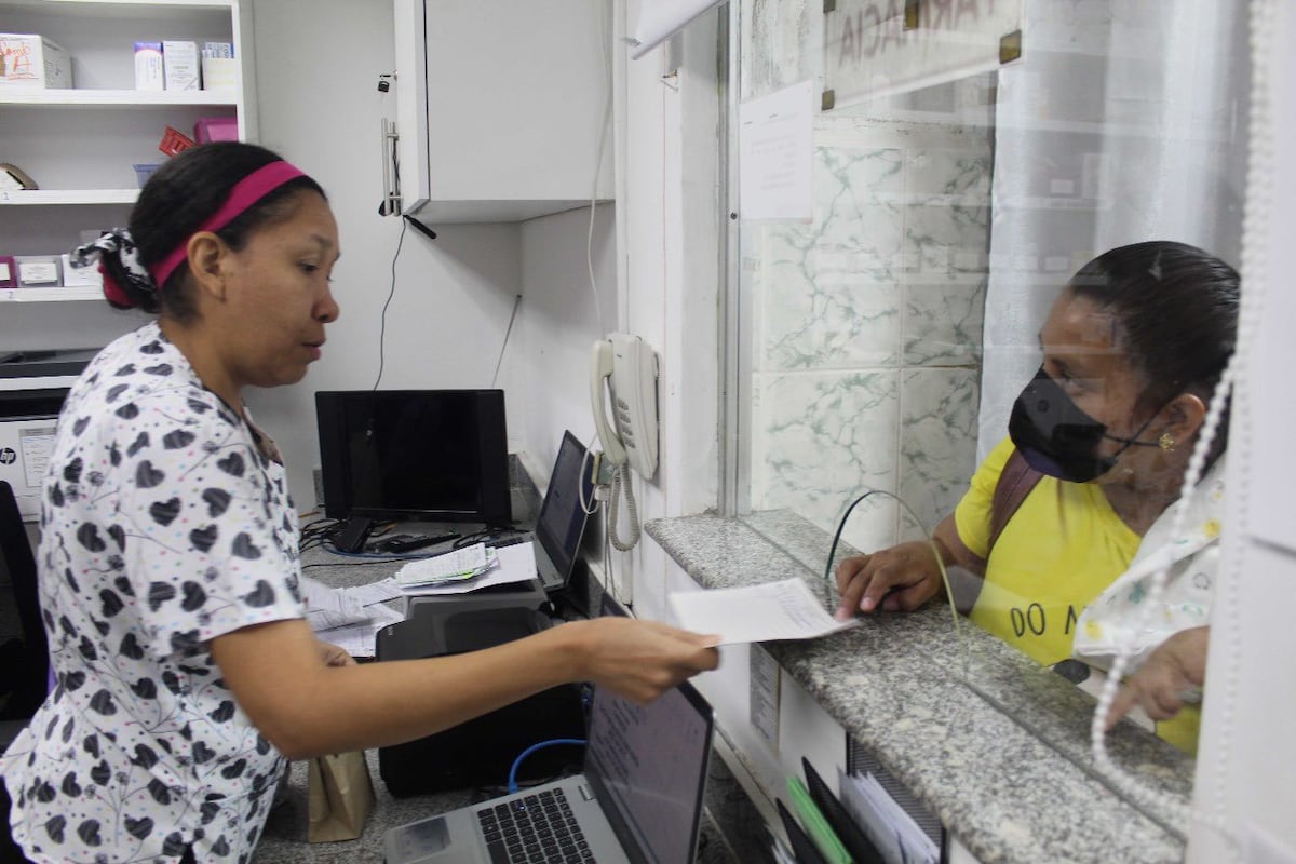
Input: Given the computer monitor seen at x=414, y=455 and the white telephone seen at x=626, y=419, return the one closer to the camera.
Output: the white telephone
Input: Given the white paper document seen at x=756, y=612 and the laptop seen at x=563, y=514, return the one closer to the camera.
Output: the white paper document
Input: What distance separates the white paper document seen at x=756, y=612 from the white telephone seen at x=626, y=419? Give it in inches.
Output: 23.9 inches
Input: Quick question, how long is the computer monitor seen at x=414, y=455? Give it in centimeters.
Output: 38.0 centimeters
